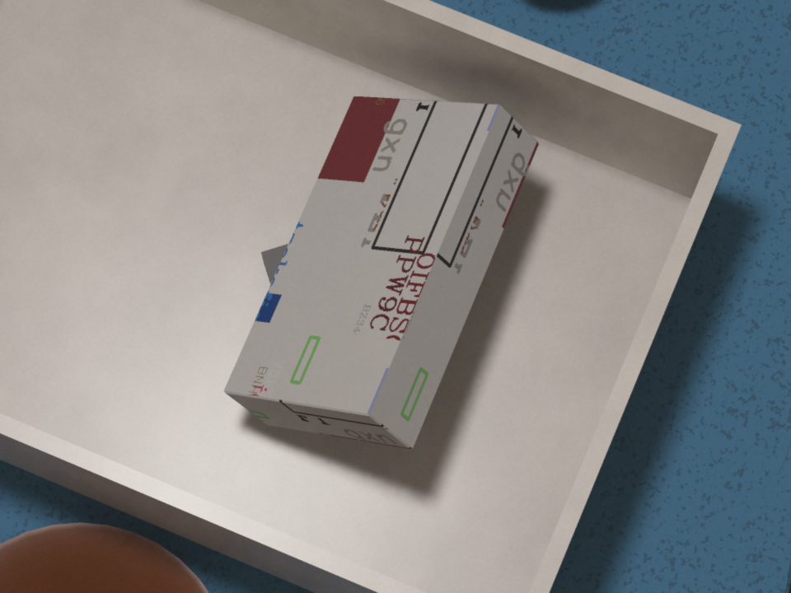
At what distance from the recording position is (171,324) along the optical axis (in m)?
1.343

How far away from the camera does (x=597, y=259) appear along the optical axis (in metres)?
1.349

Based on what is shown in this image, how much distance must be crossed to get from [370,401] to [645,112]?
185 millimetres

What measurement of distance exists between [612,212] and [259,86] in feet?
0.615

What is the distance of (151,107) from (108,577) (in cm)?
23.7

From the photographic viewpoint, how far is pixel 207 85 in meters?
1.370

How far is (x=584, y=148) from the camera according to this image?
1349mm

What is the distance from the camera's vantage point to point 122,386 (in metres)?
1.337

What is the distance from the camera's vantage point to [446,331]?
125.5 cm

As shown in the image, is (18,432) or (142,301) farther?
(142,301)

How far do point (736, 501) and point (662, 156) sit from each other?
6.75 inches

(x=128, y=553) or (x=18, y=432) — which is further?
(x=128, y=553)

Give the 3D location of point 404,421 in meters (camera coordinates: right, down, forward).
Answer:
(0.004, 0.057, 1.239)

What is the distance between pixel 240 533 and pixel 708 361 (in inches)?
10.65

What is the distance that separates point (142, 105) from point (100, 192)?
0.049 m

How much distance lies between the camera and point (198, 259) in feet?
4.431

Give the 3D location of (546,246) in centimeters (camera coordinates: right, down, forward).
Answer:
(7.5, -2.5, 135.0)

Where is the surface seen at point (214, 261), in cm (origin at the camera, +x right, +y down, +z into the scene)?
(-8.9, -1.7, 135.0)

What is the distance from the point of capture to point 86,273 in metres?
1.349

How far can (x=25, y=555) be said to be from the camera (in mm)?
1308
